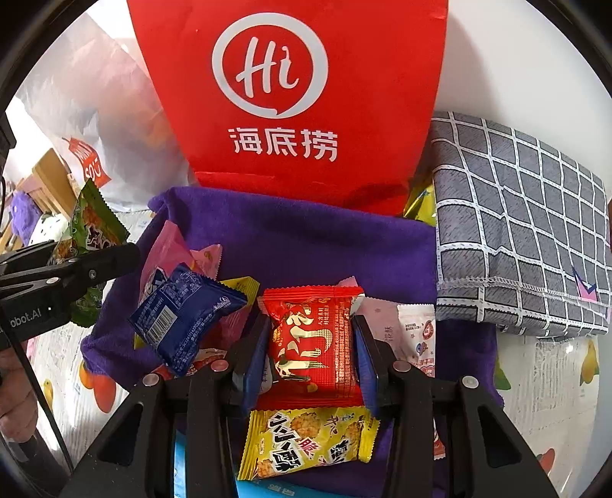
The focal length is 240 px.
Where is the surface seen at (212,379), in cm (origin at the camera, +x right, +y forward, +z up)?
(-3.3, 6.8, -4.0)

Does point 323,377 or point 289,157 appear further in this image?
point 289,157

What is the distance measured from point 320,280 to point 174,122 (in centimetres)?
20.4

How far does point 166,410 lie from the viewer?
58 millimetres

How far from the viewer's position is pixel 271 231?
8.84 inches

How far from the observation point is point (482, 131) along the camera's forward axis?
0.183m

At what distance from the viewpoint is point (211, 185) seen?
0.773 ft

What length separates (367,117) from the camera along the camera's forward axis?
135mm

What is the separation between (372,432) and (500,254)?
0.523 feet

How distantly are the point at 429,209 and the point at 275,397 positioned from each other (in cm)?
19.3

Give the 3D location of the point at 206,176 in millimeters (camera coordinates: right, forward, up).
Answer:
(-114, 228, 92)

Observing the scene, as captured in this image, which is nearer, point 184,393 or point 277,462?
point 184,393

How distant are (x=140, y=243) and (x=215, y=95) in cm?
16.2

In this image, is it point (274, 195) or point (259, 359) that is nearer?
point (259, 359)

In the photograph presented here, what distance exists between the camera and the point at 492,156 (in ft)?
0.592

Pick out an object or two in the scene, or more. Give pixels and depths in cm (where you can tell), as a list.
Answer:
- red paper bag (306, 95): 13.0 cm
- yellow packet (306, 440): 9.9 cm
- green packet (95, 226)
- purple towel (306, 249): 21.6 cm
- red snack packet (314, 344): 9.8 cm
- blue packet (183, 321): 11.1 cm

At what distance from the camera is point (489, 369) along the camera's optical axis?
11.9 centimetres

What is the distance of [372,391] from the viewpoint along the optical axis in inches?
2.77
